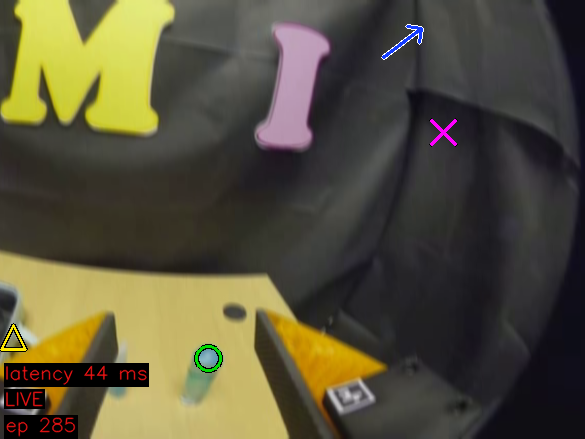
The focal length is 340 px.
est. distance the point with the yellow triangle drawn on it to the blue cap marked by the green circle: 0.329 m.
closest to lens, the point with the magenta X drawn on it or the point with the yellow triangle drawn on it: The point with the yellow triangle drawn on it.
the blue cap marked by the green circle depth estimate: 0.376 m.
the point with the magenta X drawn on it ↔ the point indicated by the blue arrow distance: 0.378 m.
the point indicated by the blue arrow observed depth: 0.814 m.
